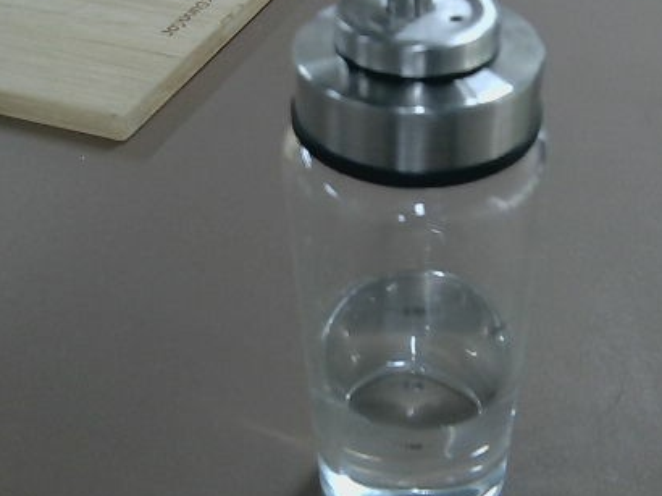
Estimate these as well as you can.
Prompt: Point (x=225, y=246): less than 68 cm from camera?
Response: Yes.

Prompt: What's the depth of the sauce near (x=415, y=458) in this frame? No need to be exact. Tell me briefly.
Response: Close to 19 cm.

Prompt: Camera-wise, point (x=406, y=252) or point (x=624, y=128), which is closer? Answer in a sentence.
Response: Point (x=406, y=252) sits closer.

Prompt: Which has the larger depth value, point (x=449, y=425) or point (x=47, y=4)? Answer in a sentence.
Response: I'd go with point (x=47, y=4).

